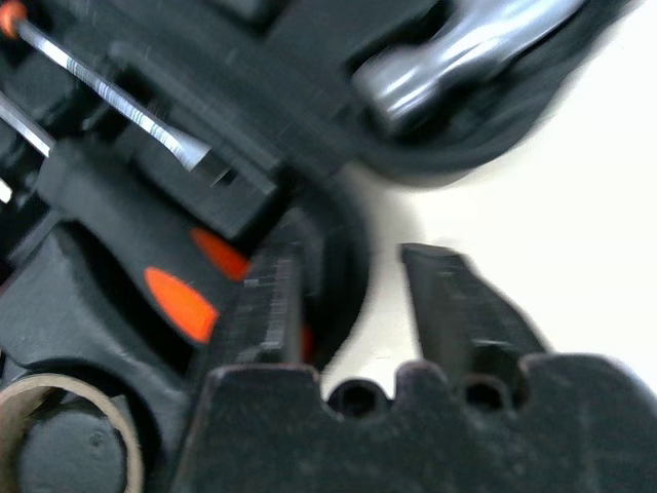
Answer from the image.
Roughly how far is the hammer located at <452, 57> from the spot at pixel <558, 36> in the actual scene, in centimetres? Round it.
It comes to 3 cm.
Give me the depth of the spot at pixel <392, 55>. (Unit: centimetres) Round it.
Its depth is about 11 cm.
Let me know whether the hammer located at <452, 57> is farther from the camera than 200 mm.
no
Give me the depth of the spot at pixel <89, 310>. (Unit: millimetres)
Depth: 105 mm.
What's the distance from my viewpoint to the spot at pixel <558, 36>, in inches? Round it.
Looks like 4 in.
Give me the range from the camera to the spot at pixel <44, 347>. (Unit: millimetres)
The camera is 104 mm from the spot at pixel <44, 347>.
